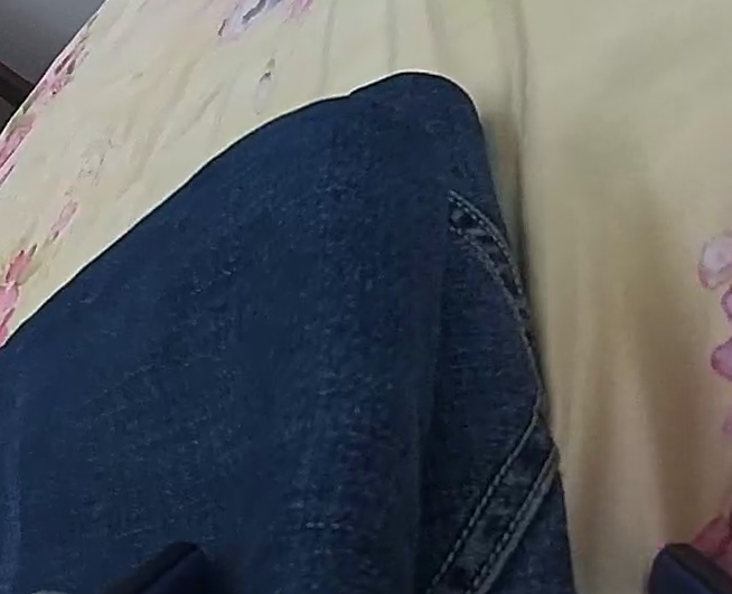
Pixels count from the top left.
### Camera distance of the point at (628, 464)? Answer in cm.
14 cm

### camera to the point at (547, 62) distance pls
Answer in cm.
21 cm

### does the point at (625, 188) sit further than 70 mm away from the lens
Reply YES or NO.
YES

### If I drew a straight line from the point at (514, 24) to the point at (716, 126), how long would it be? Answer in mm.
90 mm

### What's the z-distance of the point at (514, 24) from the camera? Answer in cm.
23 cm

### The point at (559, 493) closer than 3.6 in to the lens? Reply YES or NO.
NO

